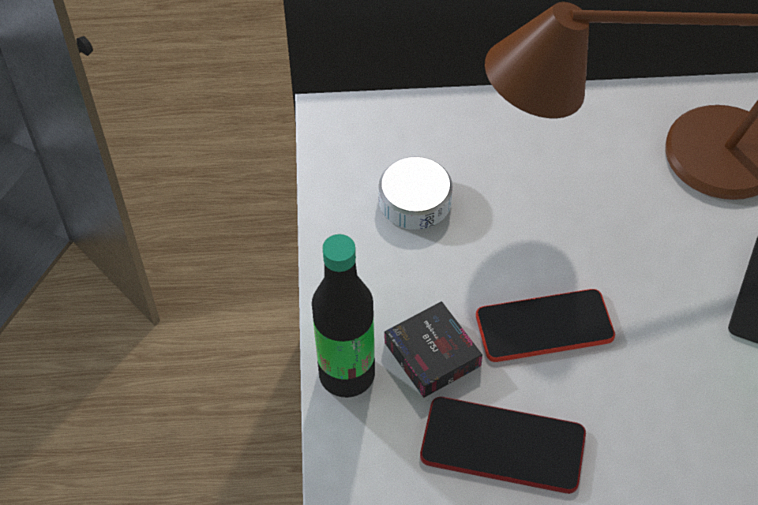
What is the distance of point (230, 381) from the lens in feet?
6.841

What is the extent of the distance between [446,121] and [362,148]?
0.111m

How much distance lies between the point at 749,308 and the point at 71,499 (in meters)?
1.166

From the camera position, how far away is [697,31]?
160.9 centimetres

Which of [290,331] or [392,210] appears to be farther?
[290,331]

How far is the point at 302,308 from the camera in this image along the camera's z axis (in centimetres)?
132.6

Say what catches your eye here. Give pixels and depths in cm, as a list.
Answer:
- can [415,192]: 137.2 cm

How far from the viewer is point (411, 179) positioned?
4.540 ft

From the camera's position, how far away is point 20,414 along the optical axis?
2053 mm

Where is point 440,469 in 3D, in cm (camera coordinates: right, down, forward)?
(6.2, 21.9, 121.5)

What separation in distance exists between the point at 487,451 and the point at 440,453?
0.154 feet

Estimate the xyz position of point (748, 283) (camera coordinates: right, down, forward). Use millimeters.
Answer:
(408, 34, 1330)

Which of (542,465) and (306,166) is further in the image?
(306,166)

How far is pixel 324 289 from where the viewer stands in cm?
113.3

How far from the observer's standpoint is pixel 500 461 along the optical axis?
47.68 inches

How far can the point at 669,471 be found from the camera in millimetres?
1212

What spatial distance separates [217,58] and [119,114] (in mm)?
240

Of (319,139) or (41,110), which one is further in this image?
(41,110)
